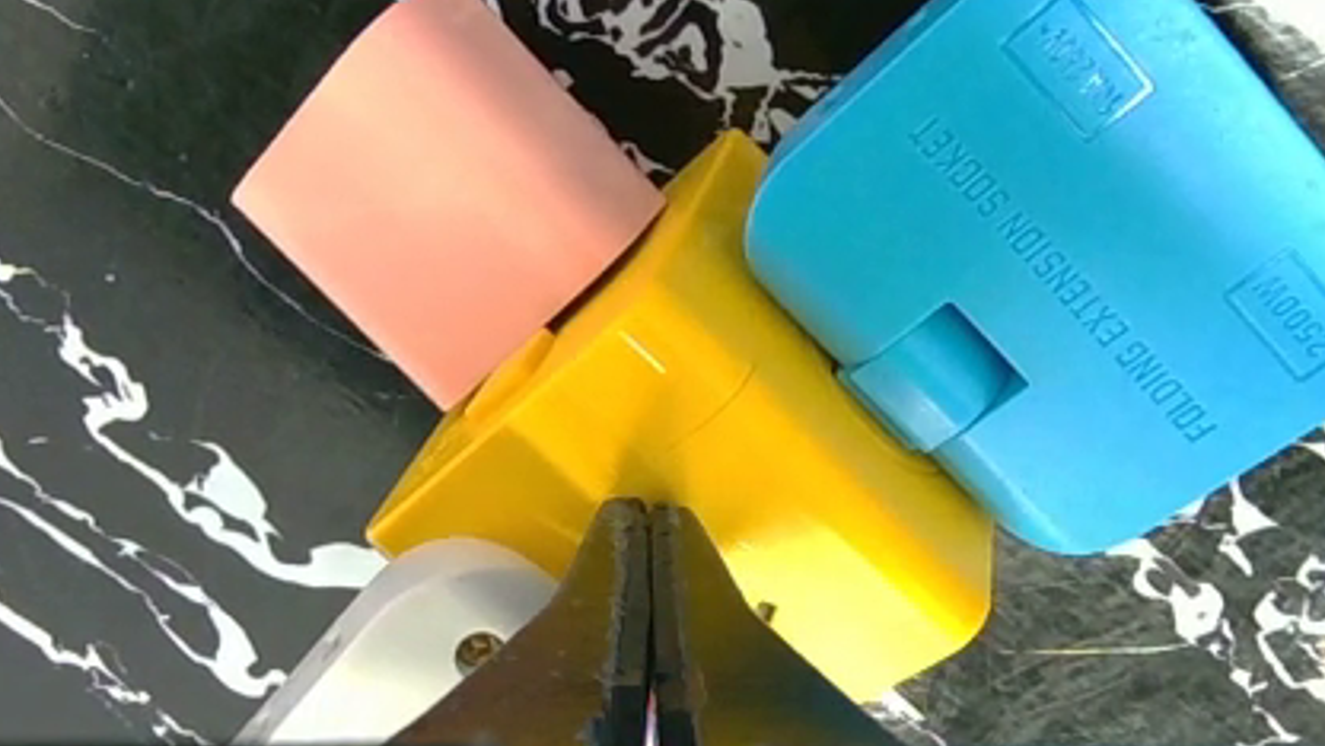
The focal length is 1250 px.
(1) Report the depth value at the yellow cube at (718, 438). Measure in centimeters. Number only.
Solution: 14.2
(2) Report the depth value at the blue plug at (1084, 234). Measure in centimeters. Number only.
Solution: 13.5
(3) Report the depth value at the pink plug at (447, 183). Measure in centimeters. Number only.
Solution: 15.8
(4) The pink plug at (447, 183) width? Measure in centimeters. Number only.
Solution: 4.2
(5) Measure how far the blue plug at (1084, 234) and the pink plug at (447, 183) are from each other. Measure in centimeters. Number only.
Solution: 7.7
